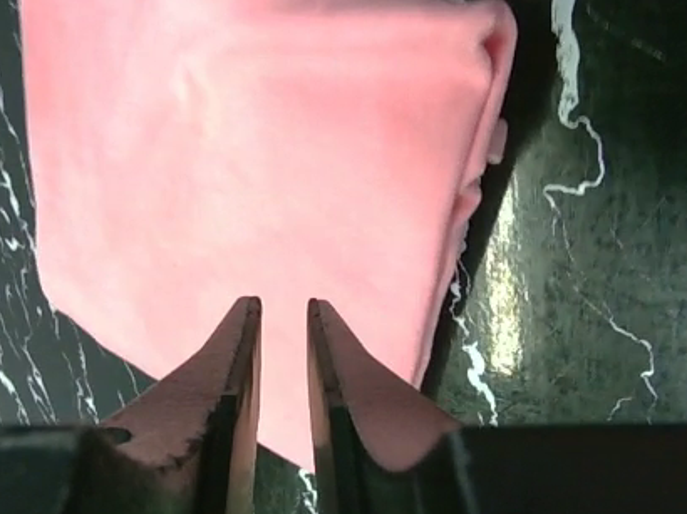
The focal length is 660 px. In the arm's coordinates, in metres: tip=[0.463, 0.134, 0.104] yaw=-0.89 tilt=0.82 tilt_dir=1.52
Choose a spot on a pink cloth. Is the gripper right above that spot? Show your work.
Pink cloth: at (262, 124)
Spot straight below the gripper: (418, 229)
Error right in the picture: about -0.058 m
Error up in the picture: about 0.025 m
Picture right, in the arm's axes = (cos(yaw), sin(yaw)) = (cos(-0.89), sin(-0.89)) = (0.629, -0.777)
Picture up, in the arm's axes = (-sin(yaw), cos(yaw)) = (0.777, 0.629)
Move = error right * picture right + error up * picture up = -0.058 * (0.629, -0.777) + 0.025 * (0.777, 0.629) = (-0.017, 0.061) m
New position = tip + move = (0.463, 0.134) + (-0.017, 0.061) = (0.446, 0.195) m
Distance to move = sqrt((-0.017)^2 + 0.061^2) = 0.063 m
Lined up (within 0.02 m)? 0.063 >= 0.02, so no
